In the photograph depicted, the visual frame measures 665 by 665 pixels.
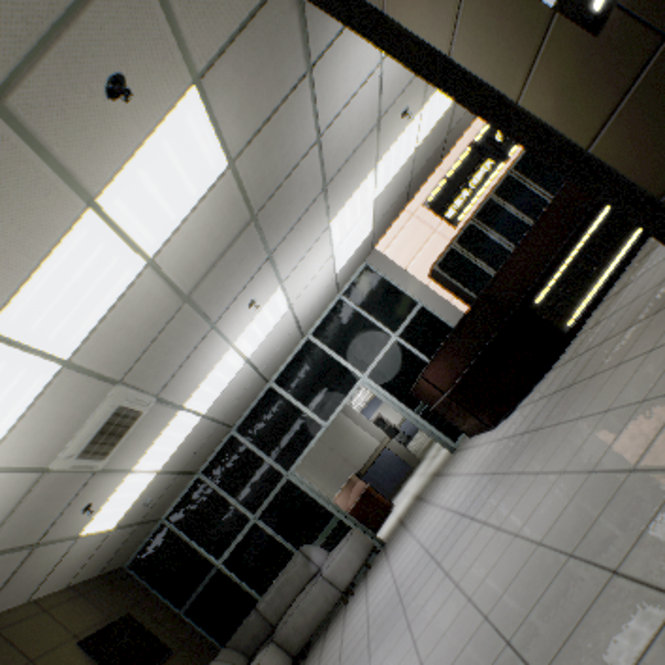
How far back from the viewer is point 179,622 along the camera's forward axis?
942cm

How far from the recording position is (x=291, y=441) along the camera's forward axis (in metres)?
10.3

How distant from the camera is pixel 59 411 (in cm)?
496

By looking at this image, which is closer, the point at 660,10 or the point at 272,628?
the point at 660,10

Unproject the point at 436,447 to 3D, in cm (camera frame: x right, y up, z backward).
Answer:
(251, -284, -1430)

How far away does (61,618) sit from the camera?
7241 mm

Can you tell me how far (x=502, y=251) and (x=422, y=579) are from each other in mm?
6599

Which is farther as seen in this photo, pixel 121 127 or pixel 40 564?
pixel 40 564

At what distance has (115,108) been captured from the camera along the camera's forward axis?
350cm

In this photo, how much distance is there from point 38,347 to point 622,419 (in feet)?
12.5

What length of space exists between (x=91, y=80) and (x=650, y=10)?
263 centimetres

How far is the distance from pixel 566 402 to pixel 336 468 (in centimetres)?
1152

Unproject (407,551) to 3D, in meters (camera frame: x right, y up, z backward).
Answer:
(0.93, -2.71, -7.12)

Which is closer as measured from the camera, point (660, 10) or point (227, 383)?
point (660, 10)

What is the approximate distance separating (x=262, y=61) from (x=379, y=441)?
1275 cm

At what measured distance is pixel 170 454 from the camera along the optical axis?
27.2 ft

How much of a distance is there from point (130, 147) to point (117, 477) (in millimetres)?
4530

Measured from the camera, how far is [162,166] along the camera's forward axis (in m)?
4.19

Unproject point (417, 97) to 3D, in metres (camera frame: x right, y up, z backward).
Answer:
(1.06, 2.85, -7.84)

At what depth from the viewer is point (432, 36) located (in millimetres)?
3795

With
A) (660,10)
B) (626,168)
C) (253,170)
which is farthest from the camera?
(253,170)

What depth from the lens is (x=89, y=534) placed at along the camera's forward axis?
7.49 m

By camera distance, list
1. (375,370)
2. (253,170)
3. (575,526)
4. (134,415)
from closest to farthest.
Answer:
1. (575,526)
2. (253,170)
3. (134,415)
4. (375,370)
